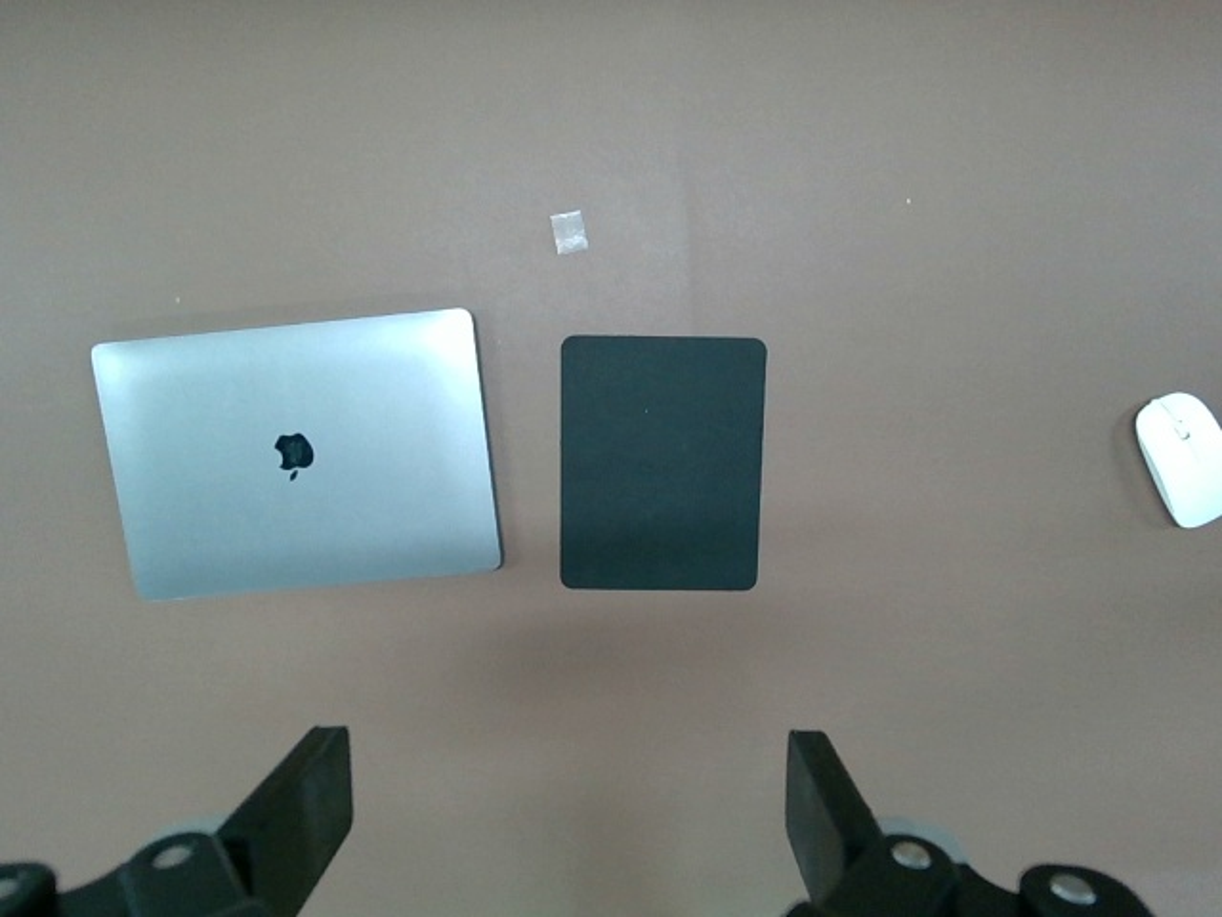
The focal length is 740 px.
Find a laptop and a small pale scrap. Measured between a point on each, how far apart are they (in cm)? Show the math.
Laptop: pixel (294, 457), depth ≈ 59.2 cm
Small pale scrap: pixel (566, 224), depth ≈ 57.8 cm
Difference in the image plane ≈ 28.4 cm
Depth difference = 59.2 − 57.8 = 1.4 cm
Distance = √(difference in the image plane² + depth difference²) = √(28.4² + 1.4²) = 28.4 cm
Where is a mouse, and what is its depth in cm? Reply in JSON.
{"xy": [1177, 428], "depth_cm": 58.8}
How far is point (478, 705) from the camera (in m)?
0.634
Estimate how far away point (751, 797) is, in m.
0.648
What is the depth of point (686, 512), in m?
0.610
